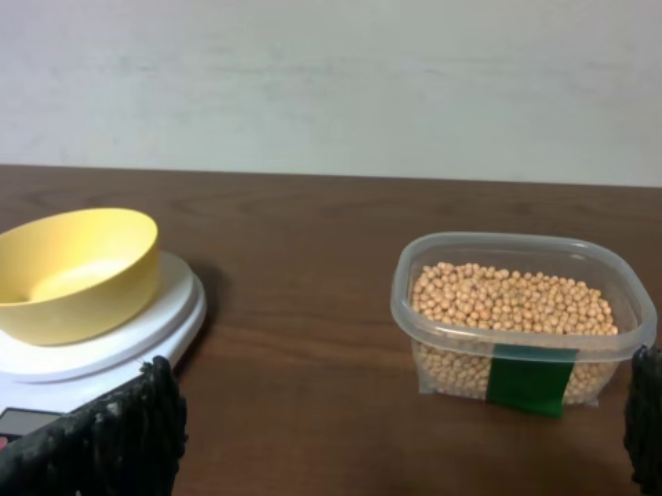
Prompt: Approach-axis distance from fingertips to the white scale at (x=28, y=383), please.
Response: 5.8 inches

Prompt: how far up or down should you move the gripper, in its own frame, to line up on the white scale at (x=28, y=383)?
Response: 5.0 inches down

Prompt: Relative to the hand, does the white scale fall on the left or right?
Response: left

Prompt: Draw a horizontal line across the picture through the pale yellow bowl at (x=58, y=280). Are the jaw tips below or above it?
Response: below

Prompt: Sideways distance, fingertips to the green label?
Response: 3.1 inches to the right

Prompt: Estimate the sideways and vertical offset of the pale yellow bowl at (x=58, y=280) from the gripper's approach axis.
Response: 10.1 inches to the left, 3.6 inches down

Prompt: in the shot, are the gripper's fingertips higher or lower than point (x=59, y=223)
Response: lower

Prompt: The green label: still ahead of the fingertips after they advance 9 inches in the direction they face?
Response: no

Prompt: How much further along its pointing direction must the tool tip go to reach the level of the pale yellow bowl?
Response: 8.7 inches

